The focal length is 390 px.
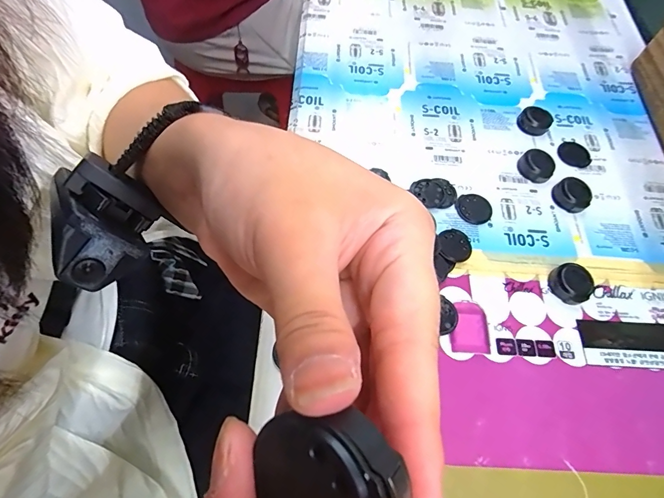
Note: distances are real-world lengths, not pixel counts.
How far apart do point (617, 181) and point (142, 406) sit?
45.1 cm

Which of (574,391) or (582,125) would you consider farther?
(582,125)

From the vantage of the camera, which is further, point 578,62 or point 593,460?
point 578,62

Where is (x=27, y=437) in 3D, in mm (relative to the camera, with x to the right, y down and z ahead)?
(-168, 104, 213)

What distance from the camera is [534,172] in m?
0.343

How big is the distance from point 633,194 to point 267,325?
1.126 ft

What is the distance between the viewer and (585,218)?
0.333 metres

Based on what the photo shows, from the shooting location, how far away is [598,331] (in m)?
0.289

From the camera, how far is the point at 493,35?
0.442 meters

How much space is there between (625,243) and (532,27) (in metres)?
0.285

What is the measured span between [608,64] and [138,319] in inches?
21.56

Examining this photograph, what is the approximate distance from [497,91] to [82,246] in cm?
40.3

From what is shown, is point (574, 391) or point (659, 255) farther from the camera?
point (659, 255)

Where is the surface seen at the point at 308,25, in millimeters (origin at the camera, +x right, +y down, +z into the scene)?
(-26, -248, 427)

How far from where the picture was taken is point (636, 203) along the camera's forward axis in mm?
345

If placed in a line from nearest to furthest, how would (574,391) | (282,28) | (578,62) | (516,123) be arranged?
(574,391) < (516,123) < (578,62) < (282,28)

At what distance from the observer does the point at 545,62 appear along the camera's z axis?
42.8 centimetres

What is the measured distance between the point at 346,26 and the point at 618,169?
315 mm

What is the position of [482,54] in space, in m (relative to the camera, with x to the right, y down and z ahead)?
(0.165, -0.214, 0.424)

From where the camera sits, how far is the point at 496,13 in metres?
0.461

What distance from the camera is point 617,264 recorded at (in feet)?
1.037

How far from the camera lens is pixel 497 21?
1.489ft

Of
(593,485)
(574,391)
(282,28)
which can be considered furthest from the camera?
(282,28)
